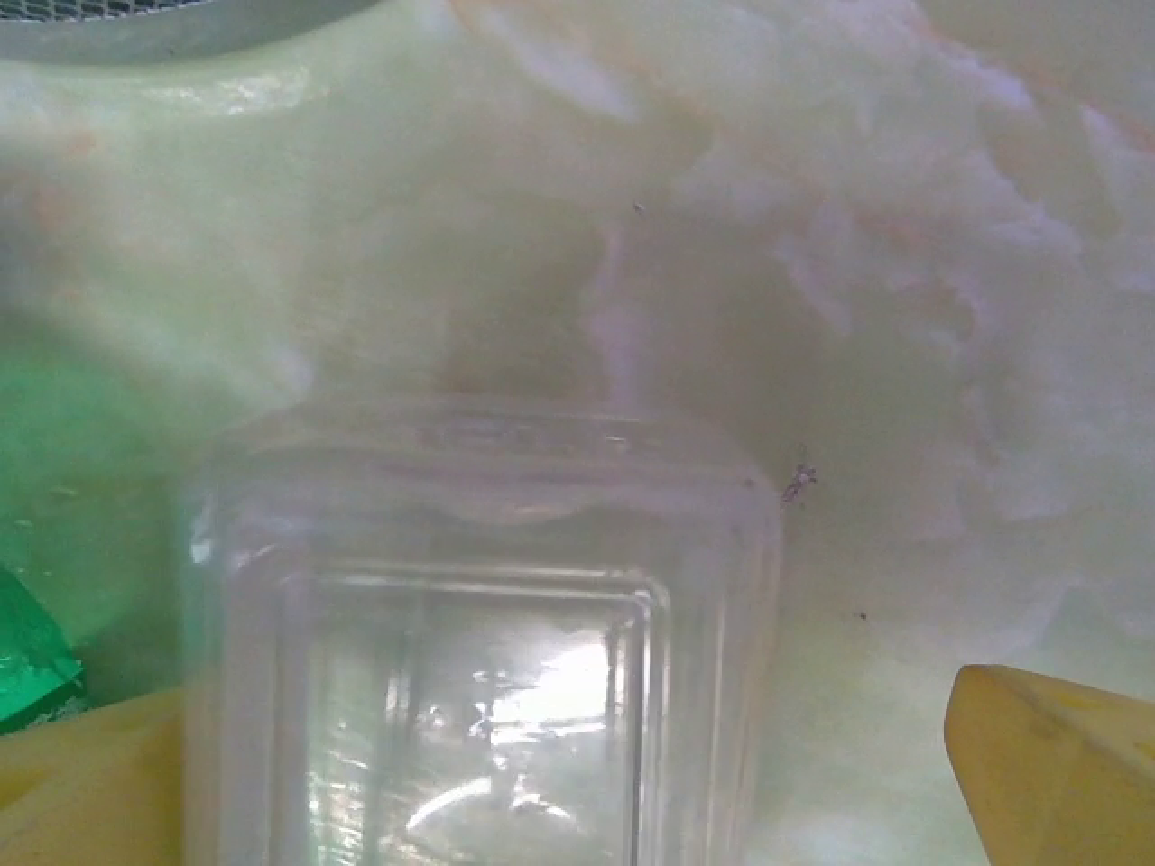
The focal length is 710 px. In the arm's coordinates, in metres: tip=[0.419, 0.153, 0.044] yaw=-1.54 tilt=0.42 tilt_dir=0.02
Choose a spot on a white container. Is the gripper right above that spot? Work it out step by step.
White container: at (482, 621)
Going straight down, the gripper lands at: (594, 646)
Error right in the picture ≈ -0.019 m
Error up in the picture ≈ 0.006 m
Picture right, in the arm's axes = (cos(yaw), sin(yaw)) = (cos(-1.54), sin(-1.54)) = (0.031, -1.000)
Picture up, in the arm's axes = (-sin(yaw), cos(yaw)) = (1.000, 0.031)
Move = error right · picture right + error up · picture up = -0.019 · (0.031, -1.000) + 0.006 · (1.000, 0.031) = (0.005, 0.019) m
New position = tip + move = (0.419, 0.153) + (0.005, 0.019) = (0.424, 0.172) m
Length of the move = √(0.005² + 0.019²) = 0.01965 m
Lined up (within 0.02 m)? 0.01965 < 0.02, so yes
